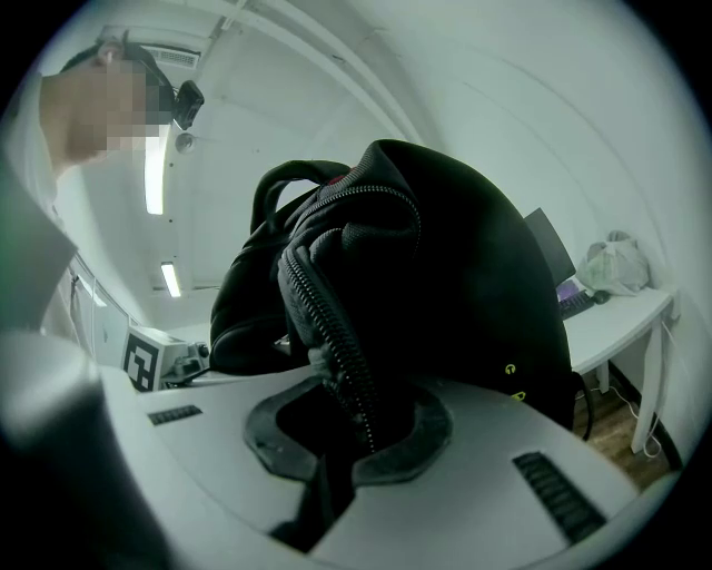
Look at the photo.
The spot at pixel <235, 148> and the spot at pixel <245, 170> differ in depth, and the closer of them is the spot at pixel <235, 148>.
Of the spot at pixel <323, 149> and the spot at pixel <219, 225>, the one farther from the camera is the spot at pixel <219, 225>.
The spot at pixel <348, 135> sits 1.80 metres from the camera.
